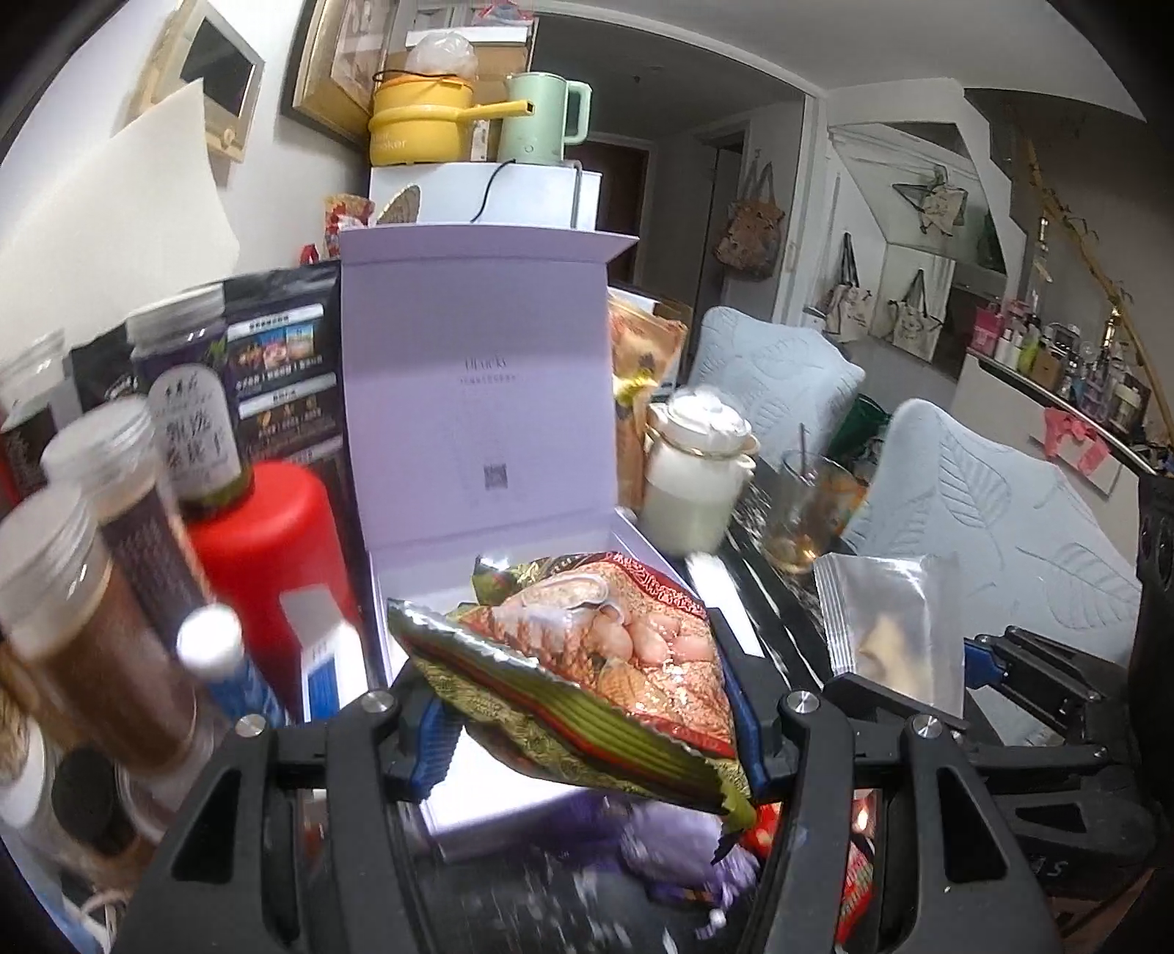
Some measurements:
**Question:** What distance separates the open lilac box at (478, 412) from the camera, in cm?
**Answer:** It's about 33.7 cm away.

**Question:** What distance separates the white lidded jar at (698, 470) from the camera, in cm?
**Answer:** It's about 38.9 cm away.

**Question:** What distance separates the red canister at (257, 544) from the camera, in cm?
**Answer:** It's about 18.4 cm away.

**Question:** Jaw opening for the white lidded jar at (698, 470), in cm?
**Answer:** Somewhere near 10.1 cm.

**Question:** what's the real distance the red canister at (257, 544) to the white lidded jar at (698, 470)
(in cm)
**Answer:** My estimate is 33.9 cm.

